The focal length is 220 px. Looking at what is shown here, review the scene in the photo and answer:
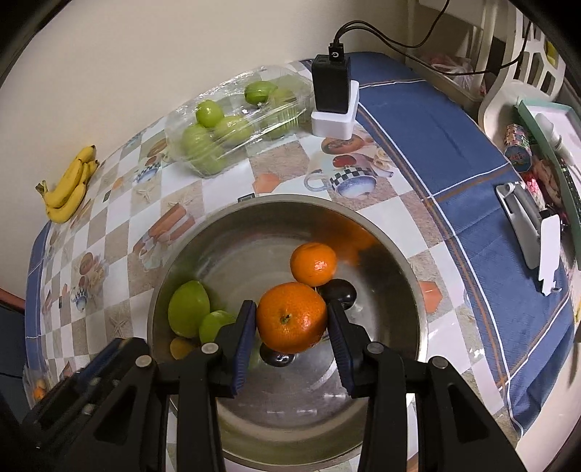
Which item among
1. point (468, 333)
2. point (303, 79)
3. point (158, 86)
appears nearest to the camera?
point (468, 333)

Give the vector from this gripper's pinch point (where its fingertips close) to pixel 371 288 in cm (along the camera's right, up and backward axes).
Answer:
(6.7, 0.4, -4.6)

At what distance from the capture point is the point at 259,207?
195 mm

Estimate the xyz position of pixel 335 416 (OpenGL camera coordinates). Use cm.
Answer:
(3.8, -13.9, -14.5)

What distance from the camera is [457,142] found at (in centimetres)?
21.4

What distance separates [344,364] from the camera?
0.078 m

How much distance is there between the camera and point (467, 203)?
18.5cm

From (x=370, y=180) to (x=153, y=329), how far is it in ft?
0.857

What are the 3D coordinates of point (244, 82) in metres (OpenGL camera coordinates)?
(-0.067, 0.252, -0.263)

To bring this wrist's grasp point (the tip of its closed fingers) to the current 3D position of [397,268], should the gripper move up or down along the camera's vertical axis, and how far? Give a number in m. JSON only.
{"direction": "up", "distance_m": 0.023}

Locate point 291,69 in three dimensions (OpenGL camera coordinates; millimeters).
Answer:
(3, 344, -323)

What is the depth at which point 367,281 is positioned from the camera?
0.177m

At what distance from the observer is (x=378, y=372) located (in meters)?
0.065

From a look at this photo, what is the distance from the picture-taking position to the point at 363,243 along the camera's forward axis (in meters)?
0.173

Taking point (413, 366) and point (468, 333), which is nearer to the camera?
point (413, 366)

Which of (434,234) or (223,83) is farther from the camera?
(223,83)

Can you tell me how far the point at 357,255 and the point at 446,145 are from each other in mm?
209

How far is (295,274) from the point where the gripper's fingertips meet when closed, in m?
0.047

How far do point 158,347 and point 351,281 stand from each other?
186 millimetres

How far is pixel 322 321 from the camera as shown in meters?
0.111

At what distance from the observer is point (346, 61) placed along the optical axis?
162 mm

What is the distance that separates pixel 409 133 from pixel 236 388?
12.30 inches

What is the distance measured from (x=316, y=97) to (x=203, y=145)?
14.2 centimetres

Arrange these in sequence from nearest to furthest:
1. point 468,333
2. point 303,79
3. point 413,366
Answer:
point 413,366 < point 468,333 < point 303,79

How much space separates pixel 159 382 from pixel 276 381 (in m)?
0.129

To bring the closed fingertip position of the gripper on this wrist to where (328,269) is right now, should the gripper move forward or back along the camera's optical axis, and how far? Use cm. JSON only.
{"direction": "forward", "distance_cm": 3.5}

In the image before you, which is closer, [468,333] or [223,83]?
[468,333]
